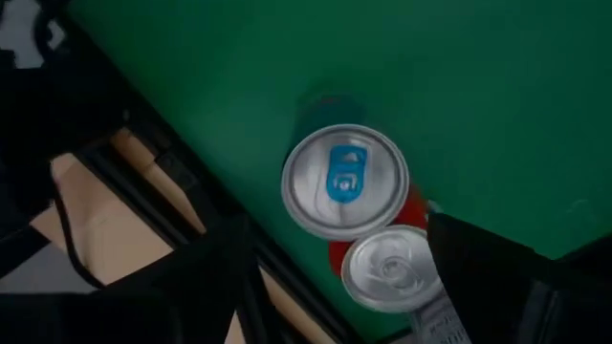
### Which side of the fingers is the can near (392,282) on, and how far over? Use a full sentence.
To line the gripper up with the can near (392,282), it needs to move 3.3 cm right.

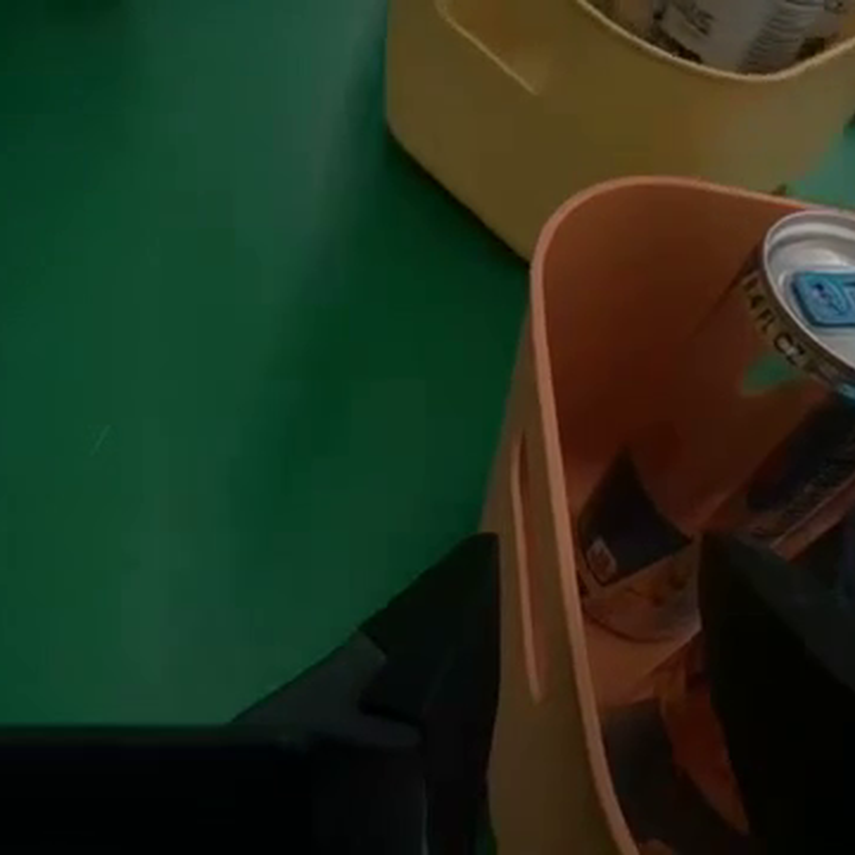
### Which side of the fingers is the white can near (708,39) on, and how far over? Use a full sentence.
To line the gripper up with the white can near (708,39), it needs to move 6.2 cm right.

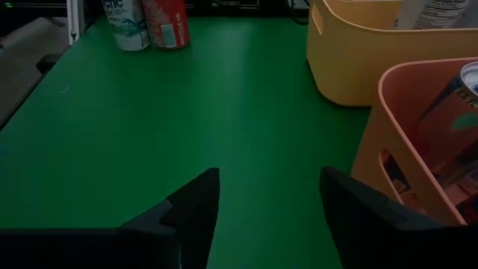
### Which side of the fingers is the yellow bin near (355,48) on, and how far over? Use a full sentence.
To line the gripper up with the yellow bin near (355,48), it needs to move 11.4 cm right.

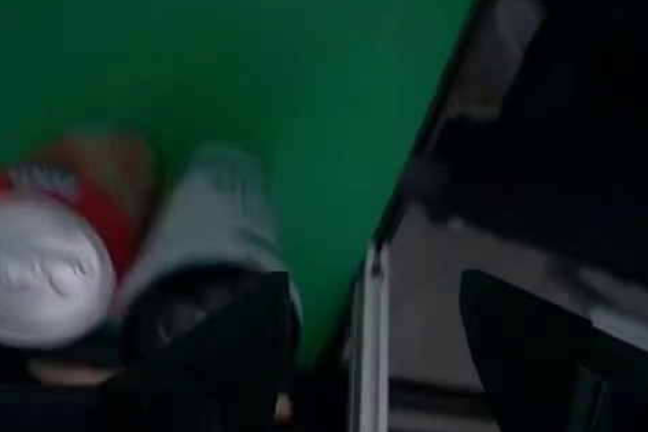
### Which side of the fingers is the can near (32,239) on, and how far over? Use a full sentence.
To line the gripper up with the can near (32,239), it needs to move 10.3 cm left.

